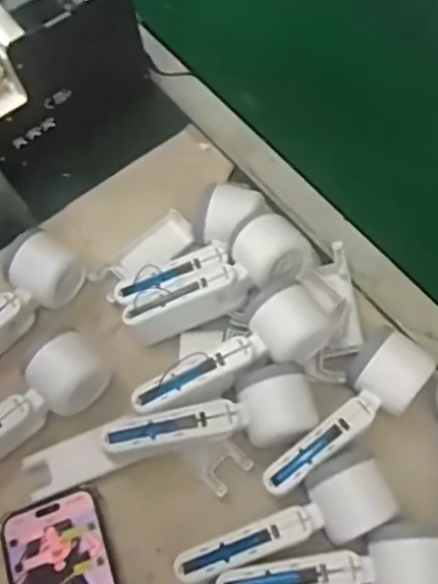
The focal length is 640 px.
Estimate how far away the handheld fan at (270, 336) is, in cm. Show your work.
Opposite edges: (137, 412), (310, 292)
Physical span ≈ 17.0 cm
Apparent span = sqrt((310 - 137)^2 + (412 - 292)^2) = 211 px
Distance = focal length * physical span / apparent span = 640 * 17.0 / 211 = 51.6 cm
